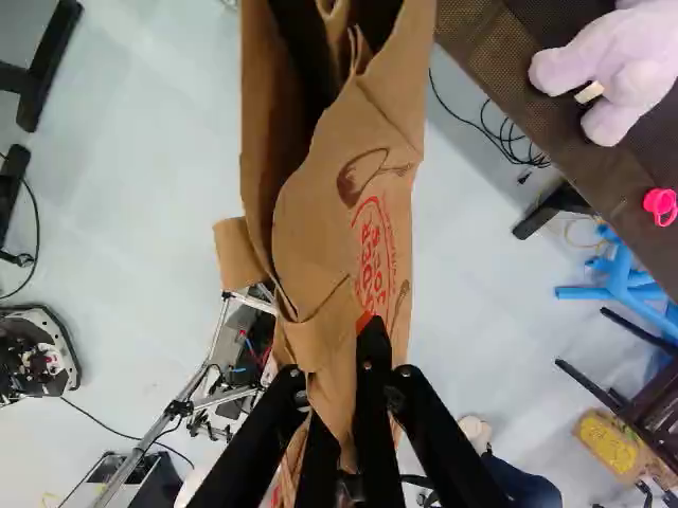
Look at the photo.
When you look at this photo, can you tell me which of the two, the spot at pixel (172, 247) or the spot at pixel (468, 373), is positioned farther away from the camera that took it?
The spot at pixel (468, 373) is further.

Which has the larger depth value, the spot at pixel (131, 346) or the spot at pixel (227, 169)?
I think the spot at pixel (131, 346).

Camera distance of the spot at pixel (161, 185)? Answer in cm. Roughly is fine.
Its depth is about 115 cm.

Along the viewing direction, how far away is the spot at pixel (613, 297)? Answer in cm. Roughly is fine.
Around 116 cm.

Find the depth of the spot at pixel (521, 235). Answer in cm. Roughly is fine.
Depth: 117 cm.

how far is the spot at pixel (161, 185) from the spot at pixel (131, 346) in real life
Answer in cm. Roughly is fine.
Somewhere around 94 cm.

